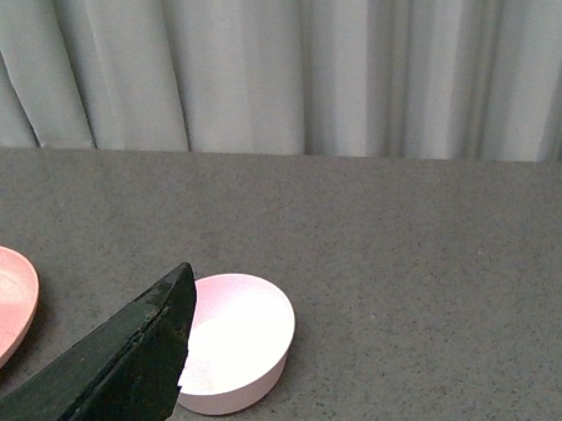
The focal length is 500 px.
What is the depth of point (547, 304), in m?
0.49
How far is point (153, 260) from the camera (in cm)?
54.1
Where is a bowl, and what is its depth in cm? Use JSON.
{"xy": [242, 340], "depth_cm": 44.4}
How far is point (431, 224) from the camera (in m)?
0.60
